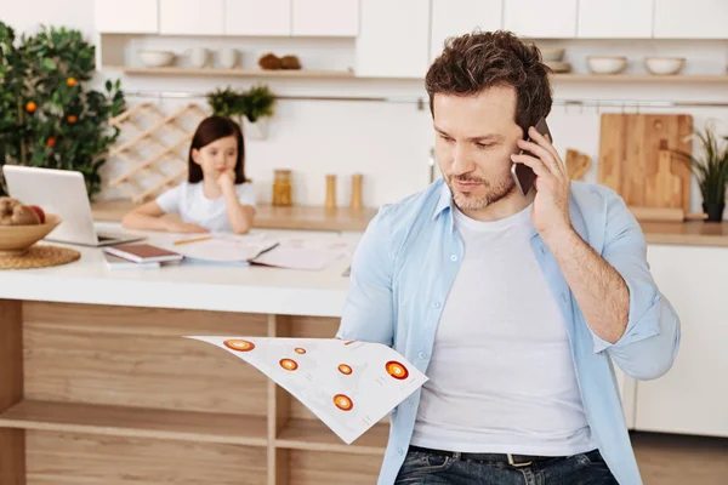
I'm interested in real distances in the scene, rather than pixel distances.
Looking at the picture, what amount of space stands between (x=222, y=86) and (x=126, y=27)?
48cm

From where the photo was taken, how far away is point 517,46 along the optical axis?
162cm

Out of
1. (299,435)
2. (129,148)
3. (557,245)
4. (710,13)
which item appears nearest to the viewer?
(557,245)

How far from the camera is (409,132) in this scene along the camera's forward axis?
4.30m

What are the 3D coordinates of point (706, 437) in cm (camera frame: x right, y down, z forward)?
(133, 76, 387)

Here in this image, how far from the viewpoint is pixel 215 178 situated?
377 cm

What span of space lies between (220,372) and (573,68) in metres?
2.24

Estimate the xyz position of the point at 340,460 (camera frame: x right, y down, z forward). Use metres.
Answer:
(-0.06, 0.56, 2.57)

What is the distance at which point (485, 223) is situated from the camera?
1.74 meters

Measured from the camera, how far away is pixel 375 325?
175cm

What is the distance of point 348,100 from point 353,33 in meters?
0.40

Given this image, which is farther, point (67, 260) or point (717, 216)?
point (717, 216)

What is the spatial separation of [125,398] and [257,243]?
1.89 ft

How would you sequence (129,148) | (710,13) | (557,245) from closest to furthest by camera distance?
(557,245)
(710,13)
(129,148)

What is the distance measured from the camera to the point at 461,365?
5.53 feet

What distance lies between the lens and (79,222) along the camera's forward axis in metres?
2.84

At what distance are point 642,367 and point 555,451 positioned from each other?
0.20 meters

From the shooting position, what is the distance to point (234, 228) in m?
3.46

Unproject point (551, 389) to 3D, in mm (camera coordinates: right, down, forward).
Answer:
(313, 247, 1666)

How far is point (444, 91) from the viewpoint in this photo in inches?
63.4

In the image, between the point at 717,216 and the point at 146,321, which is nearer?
the point at 146,321

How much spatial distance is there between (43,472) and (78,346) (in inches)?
14.7

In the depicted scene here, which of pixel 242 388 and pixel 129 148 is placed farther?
pixel 129 148
